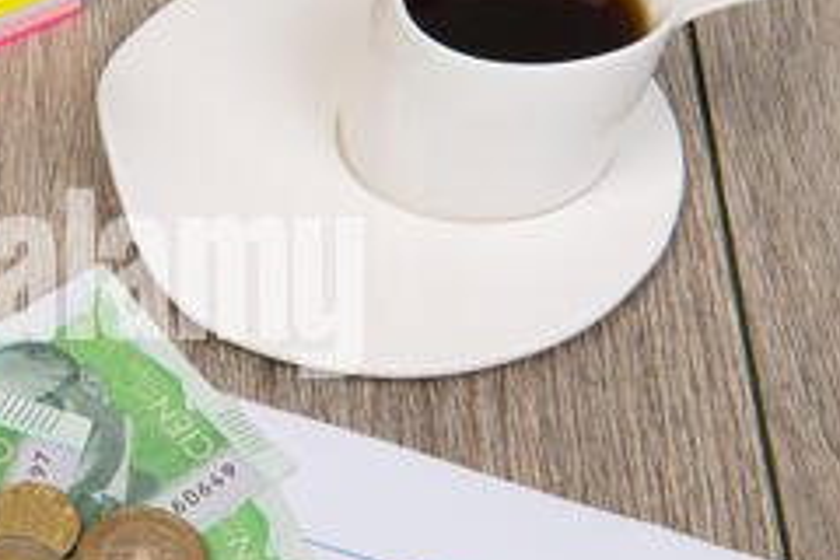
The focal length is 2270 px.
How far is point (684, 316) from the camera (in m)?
0.52
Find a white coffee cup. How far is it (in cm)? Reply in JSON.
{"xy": [516, 106], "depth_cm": 47.7}
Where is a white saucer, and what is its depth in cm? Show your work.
Location: (302, 201)
Opposite edges: (99, 82), (610, 306)
Size in pixels = sqrt((610 - 99)^2 + (306 - 82)^2) = 558 px
True size: about 12.7 cm
Distance = focal length * true size / size in pixels = 2270 * 12.7 / 558 = 51.7 cm
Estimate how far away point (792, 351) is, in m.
0.52
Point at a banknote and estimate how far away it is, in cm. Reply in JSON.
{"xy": [110, 470], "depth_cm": 49.7}
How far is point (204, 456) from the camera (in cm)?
49.9
